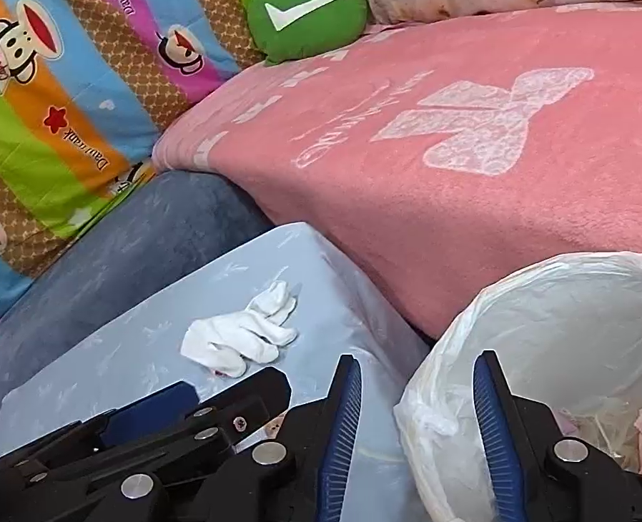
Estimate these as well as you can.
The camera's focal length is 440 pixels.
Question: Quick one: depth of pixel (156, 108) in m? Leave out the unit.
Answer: 1.085

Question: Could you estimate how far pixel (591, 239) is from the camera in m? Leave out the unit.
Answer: 0.294

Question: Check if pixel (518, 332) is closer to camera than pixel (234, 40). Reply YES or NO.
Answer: YES

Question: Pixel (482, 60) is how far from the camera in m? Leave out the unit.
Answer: 0.624

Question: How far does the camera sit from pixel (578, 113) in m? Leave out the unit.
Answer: 0.403

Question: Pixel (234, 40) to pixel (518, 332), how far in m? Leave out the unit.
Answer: 1.185

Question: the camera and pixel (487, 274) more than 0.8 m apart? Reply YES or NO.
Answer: NO

